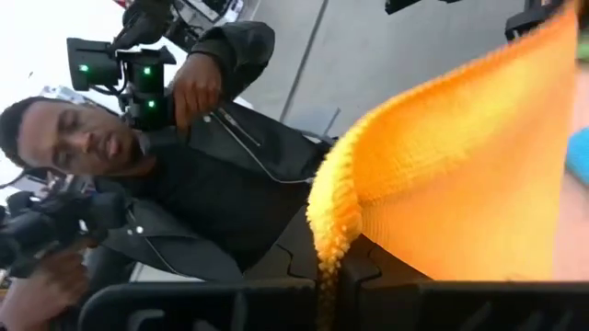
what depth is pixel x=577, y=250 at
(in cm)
In camera coordinates, pixel x=577, y=250 has a depth of 30.2 centimeters.

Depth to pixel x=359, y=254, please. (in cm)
Relative to the camera, pixel x=359, y=254 sits at a depth of 7.0 centimeters.

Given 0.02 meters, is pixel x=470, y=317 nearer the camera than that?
Nope.

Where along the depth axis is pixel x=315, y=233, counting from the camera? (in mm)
Looking through the camera, pixel x=315, y=233 is about 82 millimeters away.

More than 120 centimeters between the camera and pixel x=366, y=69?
Yep.

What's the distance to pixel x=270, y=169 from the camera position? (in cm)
Pixel x=270, y=169 is at a depth of 77.0 centimeters.

